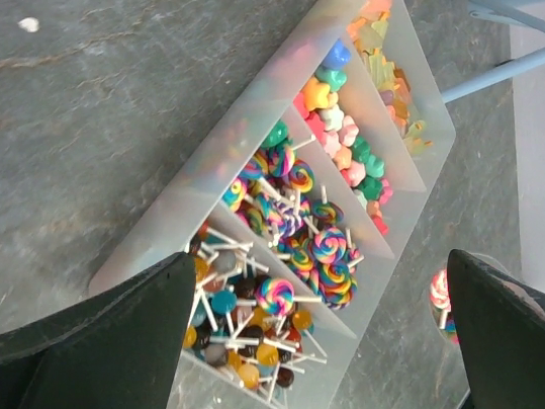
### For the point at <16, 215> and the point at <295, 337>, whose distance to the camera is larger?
point at <295, 337>

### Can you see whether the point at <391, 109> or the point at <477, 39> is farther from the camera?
point at <477, 39>

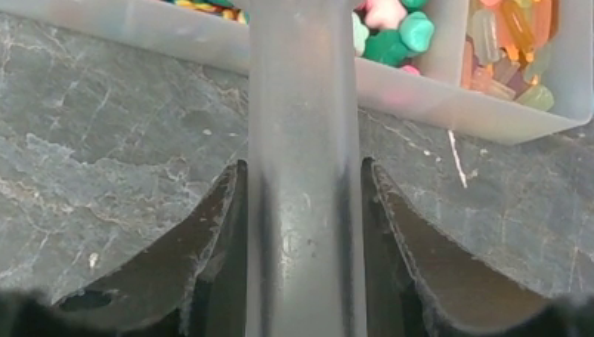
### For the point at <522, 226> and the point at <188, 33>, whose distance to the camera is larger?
point at <522, 226>

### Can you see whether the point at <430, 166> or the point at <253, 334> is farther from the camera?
point at <430, 166>

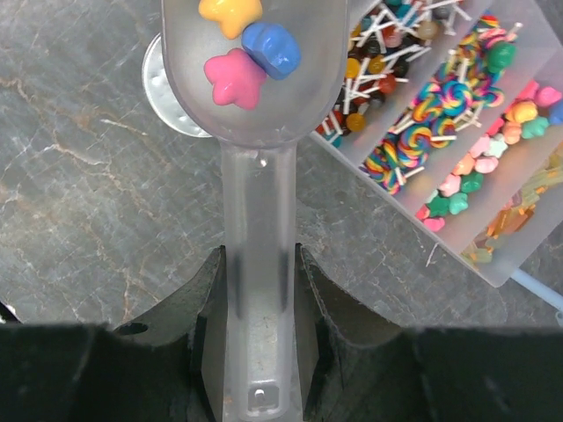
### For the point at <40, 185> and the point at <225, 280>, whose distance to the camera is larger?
point at <40, 185>

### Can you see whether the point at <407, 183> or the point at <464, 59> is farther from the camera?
point at <407, 183>

